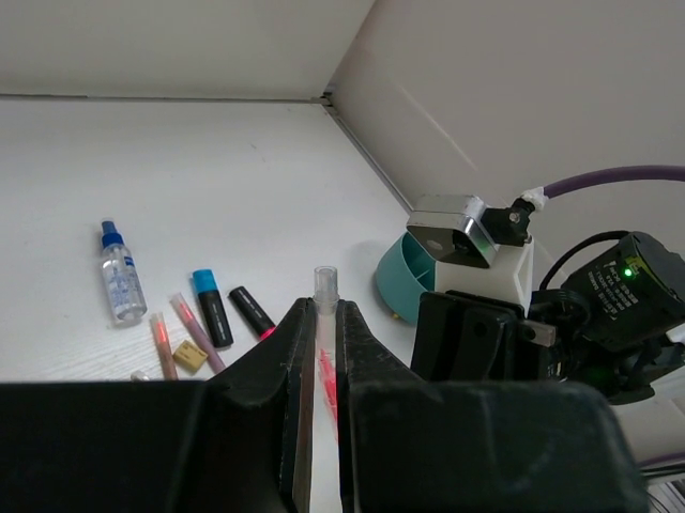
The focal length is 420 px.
| the bottle at (122, 282) width | 3.5cm |
| depth of the tan eraser | 46.9cm |
